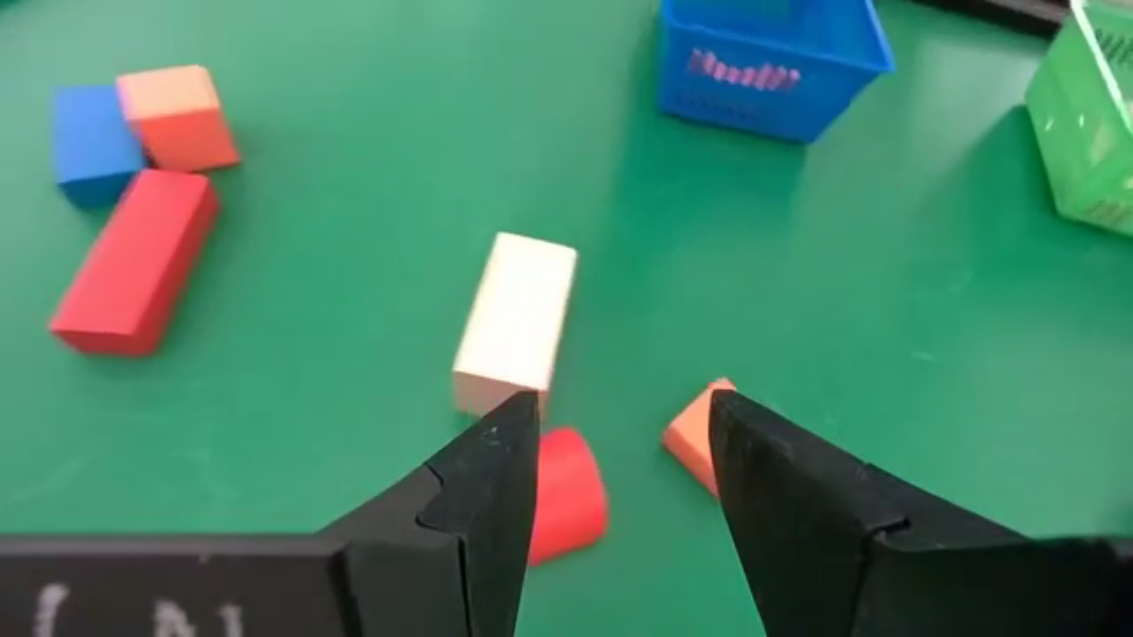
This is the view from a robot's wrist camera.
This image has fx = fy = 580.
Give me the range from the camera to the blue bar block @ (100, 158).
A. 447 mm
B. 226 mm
B.
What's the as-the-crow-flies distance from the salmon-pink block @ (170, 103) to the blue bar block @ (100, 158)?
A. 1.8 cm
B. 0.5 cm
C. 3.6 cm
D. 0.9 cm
C.
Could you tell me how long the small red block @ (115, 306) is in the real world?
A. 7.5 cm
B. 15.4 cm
A.
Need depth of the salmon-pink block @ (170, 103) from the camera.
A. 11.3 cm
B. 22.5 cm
B.
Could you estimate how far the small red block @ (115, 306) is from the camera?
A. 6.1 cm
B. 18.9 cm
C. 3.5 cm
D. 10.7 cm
B.
